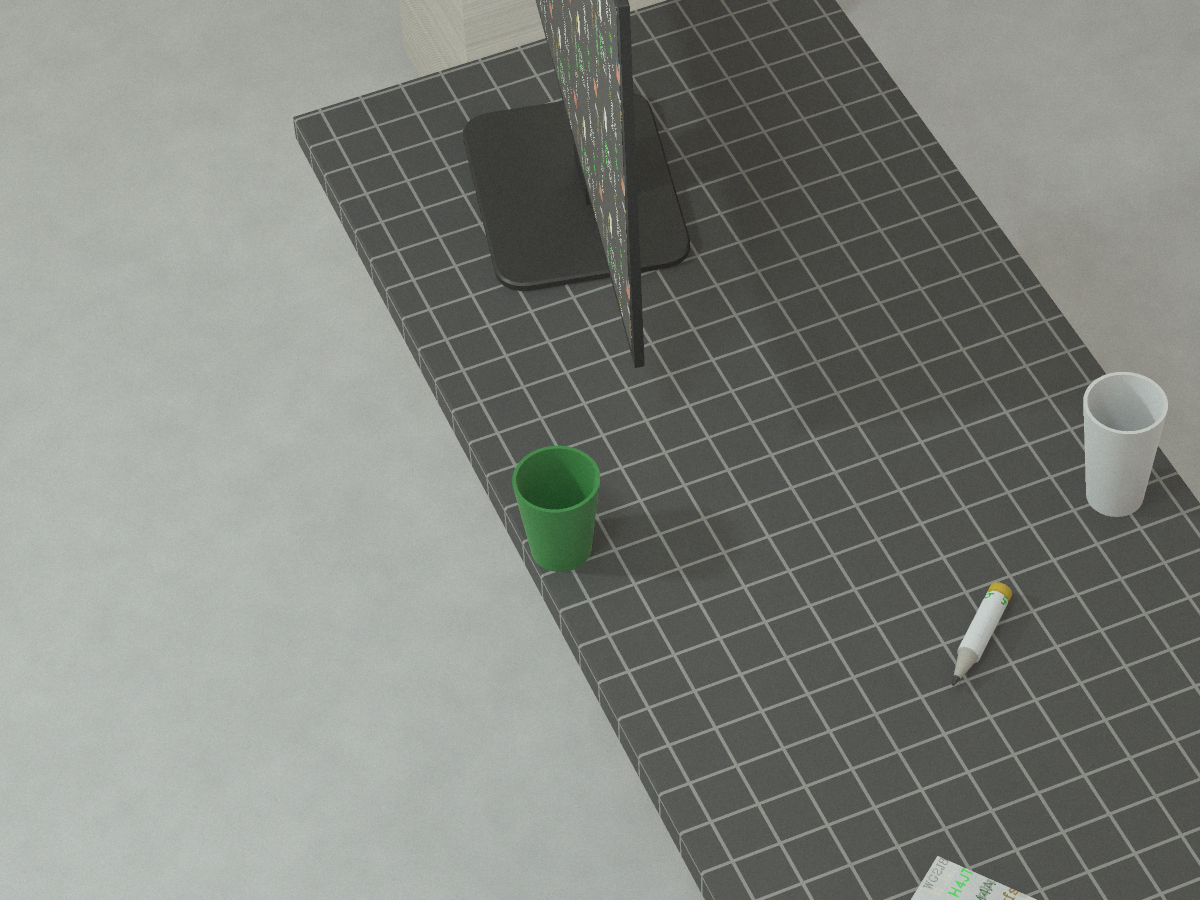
Between the marker at (981, 628) and the monitor at (564, 175), the distance is 61 centimetres.
As for the point at (159, 140) and the marker at (981, 628), the farther away is the point at (159, 140).
From the viewpoint of this photo, the point at (707, 340) is 284 centimetres away.
distance from the point at (878, 712) to the cup at (558, 505) is roughly 31 centimetres
The distance separating the point at (642, 481) and the point at (707, 340) is roughly 16 centimetres.
